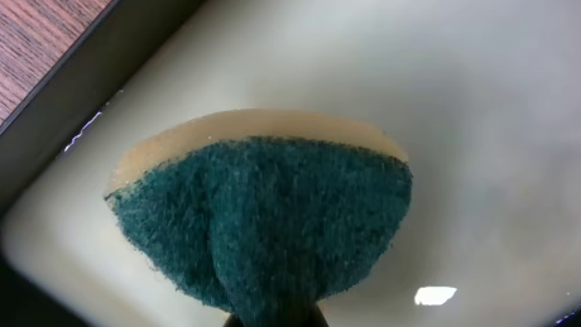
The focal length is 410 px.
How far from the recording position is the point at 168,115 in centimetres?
12.7

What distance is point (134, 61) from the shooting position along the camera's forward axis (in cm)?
11.5

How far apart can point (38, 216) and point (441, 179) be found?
0.137 m

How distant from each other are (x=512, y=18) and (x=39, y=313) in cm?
18.1

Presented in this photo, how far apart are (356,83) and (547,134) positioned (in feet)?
0.217

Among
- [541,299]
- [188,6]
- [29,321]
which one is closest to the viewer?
[188,6]

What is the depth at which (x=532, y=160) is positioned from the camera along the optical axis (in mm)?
139

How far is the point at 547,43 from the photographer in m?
0.126

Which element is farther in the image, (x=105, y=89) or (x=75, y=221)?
(x=75, y=221)

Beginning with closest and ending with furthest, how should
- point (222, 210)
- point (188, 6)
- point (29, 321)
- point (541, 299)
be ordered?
point (222, 210), point (188, 6), point (29, 321), point (541, 299)

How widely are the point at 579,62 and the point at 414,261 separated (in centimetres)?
8.3

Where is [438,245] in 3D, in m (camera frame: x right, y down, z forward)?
(0.053, 0.029, 0.147)

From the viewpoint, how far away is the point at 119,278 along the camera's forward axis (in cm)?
14.5

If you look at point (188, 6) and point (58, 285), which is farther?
point (58, 285)

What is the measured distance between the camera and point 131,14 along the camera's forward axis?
8.8cm

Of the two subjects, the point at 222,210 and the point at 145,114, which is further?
the point at 145,114

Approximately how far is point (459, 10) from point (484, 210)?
0.067 metres

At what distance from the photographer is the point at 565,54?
0.419ft

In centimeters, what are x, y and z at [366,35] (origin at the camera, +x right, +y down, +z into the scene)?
(2.2, -3.8, 12.3)

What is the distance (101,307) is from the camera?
0.148 metres

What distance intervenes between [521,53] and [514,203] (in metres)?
0.051

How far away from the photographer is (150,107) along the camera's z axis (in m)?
0.125

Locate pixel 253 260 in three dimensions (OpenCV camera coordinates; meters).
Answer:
(-0.007, 0.019, 0.078)
